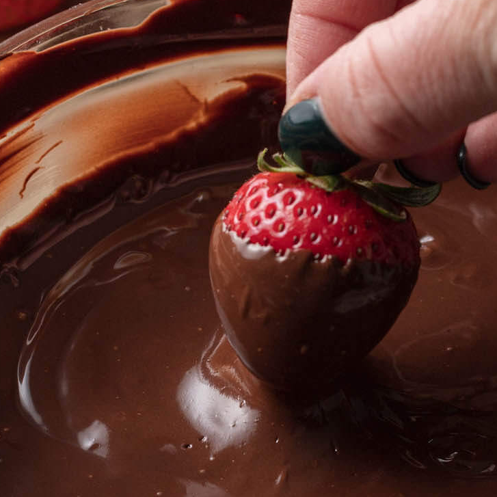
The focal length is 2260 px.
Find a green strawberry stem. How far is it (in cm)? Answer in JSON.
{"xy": [363, 188], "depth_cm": 42.2}
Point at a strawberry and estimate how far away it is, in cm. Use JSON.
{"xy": [313, 271], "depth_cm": 41.5}
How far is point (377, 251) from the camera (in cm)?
41.7
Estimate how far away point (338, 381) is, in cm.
43.8
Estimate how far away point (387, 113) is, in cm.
38.0
